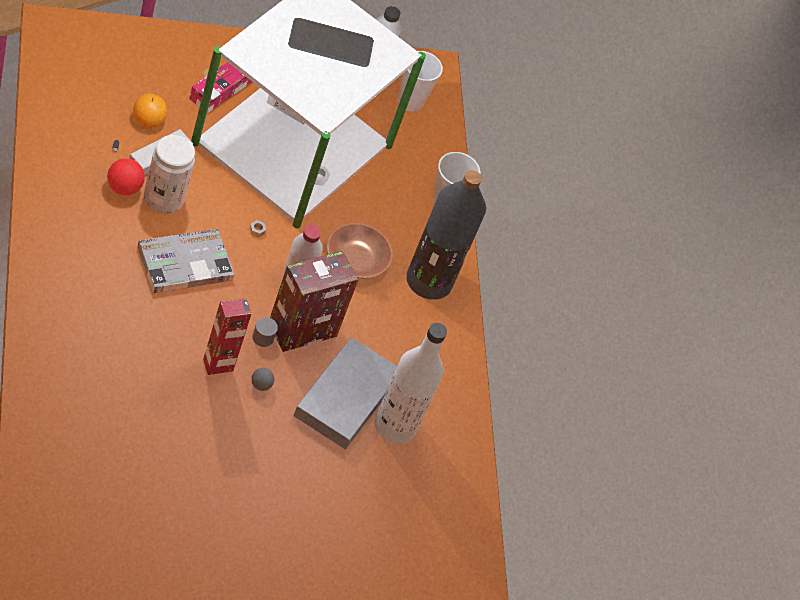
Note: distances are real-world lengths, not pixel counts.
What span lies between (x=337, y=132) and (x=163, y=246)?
1.470 feet

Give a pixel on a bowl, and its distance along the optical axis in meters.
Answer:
[362, 248], 3.981 meters

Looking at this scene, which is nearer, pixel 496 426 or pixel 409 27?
pixel 496 426

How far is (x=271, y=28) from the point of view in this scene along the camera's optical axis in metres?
3.875

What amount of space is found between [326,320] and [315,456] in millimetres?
243

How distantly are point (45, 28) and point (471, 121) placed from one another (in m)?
1.609

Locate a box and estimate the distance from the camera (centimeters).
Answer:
[227,336], 366.6 centimeters

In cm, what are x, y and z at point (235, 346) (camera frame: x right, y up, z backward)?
(-27.8, -7.9, -370.2)

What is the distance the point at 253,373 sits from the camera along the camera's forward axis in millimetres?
3747

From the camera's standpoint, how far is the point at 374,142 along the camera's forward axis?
4.118 m

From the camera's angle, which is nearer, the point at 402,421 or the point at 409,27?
the point at 402,421

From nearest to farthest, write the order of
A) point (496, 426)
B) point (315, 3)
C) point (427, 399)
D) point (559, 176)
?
point (427, 399), point (315, 3), point (496, 426), point (559, 176)

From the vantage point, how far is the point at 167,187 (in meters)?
3.859

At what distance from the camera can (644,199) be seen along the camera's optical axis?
5.460 metres

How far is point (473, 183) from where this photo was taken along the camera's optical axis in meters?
3.725

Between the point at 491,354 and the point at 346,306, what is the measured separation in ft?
4.404

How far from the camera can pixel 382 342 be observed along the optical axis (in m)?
3.879

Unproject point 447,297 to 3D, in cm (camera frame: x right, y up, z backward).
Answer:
(8.6, 0.5, -396.8)

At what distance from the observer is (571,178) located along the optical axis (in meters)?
5.443
